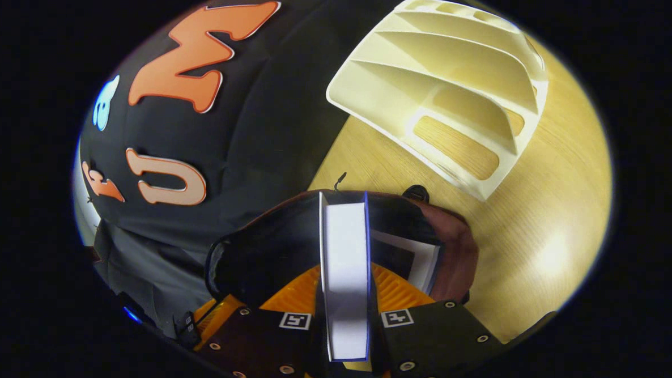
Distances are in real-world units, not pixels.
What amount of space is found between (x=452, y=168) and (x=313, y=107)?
1.312 feet

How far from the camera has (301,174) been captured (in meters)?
0.627

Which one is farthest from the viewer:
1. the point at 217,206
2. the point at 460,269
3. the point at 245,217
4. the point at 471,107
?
the point at 245,217

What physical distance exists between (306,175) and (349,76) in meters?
0.448

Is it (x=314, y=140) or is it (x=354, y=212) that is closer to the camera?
(x=354, y=212)

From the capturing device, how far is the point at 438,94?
0.271 meters

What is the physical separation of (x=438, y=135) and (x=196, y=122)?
54.8cm

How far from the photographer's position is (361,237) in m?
0.129

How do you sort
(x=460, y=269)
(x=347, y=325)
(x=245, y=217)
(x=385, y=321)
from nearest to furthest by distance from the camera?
(x=385, y=321) < (x=347, y=325) < (x=460, y=269) < (x=245, y=217)

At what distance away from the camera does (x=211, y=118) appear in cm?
34.6

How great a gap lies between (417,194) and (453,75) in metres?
0.293

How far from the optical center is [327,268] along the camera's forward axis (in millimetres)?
121

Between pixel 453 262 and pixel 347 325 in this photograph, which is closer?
pixel 347 325

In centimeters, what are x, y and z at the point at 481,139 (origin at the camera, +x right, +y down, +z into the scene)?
(22.1, -8.6, 20.0)

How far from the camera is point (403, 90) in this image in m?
0.273

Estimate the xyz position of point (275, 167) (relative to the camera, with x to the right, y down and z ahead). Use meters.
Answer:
(-0.194, -0.078, 0.552)

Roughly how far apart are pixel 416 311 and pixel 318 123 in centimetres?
54.3

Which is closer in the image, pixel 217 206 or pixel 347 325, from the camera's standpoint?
pixel 347 325

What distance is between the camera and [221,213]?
0.542 metres

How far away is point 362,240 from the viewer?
0.128m

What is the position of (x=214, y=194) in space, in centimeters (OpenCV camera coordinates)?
(-39.1, 2.0, 48.9)

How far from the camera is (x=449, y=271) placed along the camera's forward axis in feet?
0.565

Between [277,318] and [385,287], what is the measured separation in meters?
0.071
